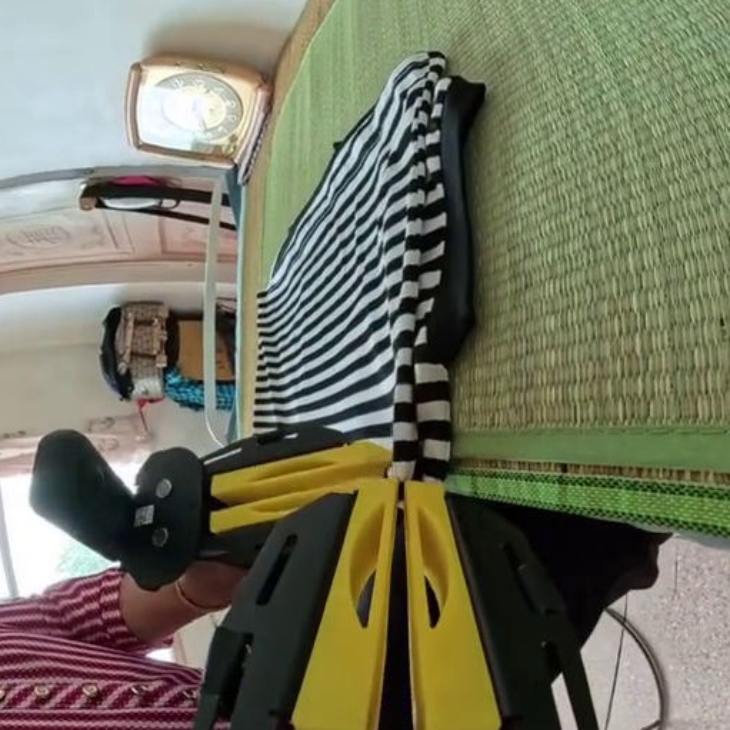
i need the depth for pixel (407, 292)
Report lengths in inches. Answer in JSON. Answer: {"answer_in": 8.0}
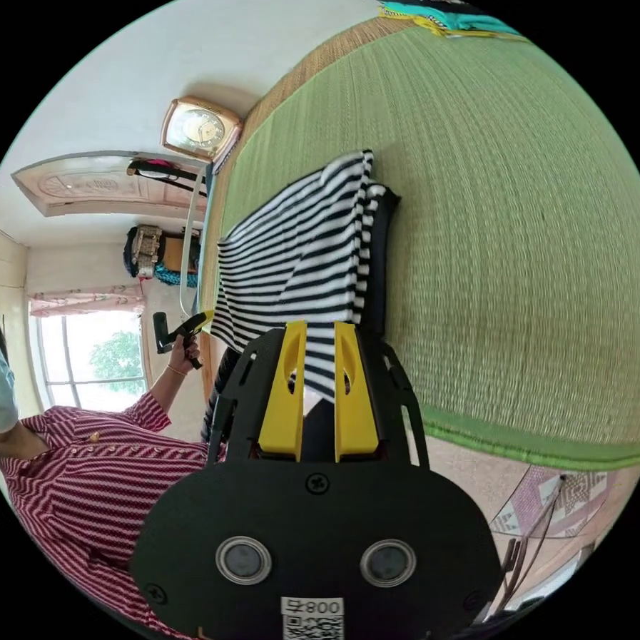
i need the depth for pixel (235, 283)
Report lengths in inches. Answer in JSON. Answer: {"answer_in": 17.8}
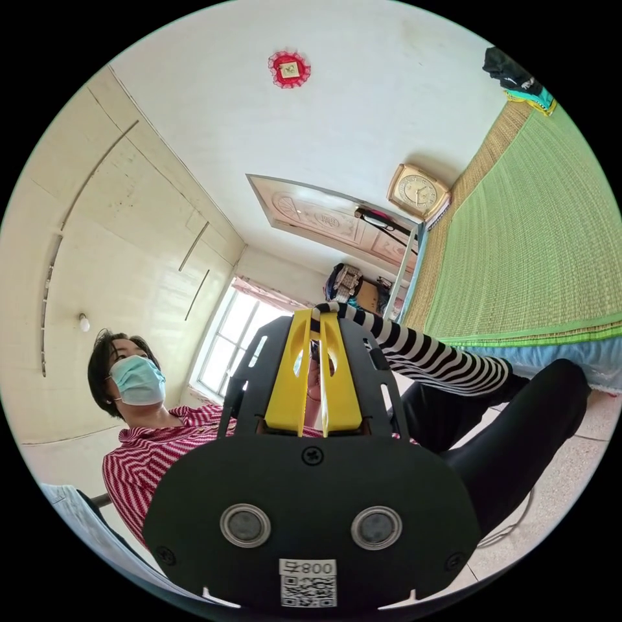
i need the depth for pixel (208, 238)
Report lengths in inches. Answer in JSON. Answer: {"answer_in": 87.5}
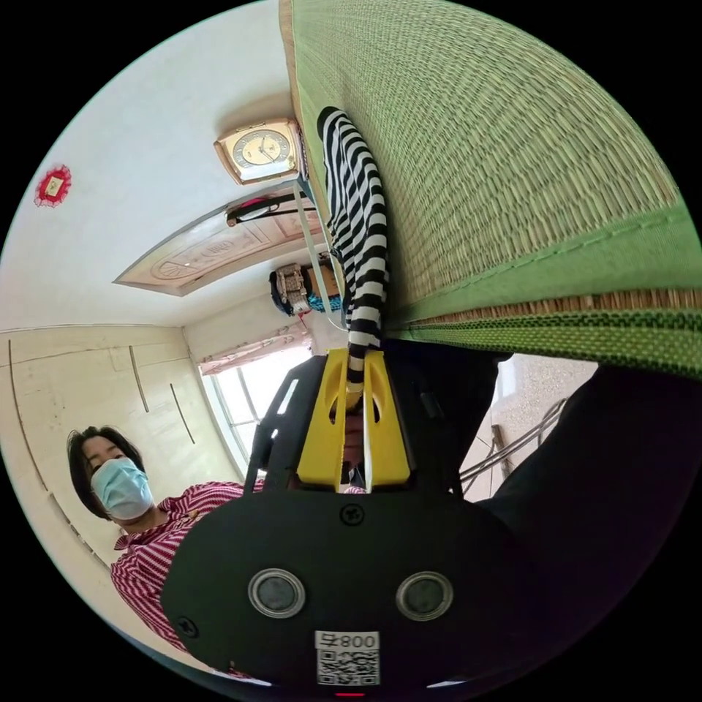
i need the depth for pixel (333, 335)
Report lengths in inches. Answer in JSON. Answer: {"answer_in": 105.5}
